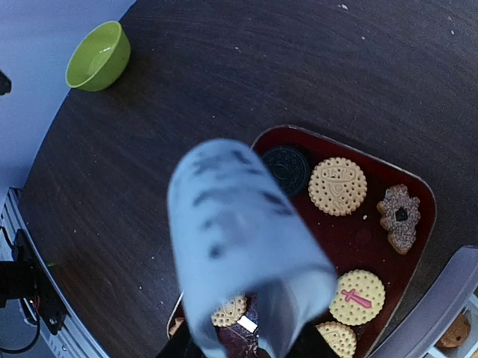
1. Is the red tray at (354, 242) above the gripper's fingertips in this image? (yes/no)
Yes.
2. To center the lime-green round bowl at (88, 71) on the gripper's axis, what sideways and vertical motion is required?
Move 24.3 centimetres left and 11.0 centimetres up.
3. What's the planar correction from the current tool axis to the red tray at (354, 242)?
The gripper should go 9.0 centimetres right and 3.8 centimetres down.
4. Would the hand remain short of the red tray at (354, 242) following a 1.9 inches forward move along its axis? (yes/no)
yes
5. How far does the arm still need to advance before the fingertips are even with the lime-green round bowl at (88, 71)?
29.7 centimetres ahead.
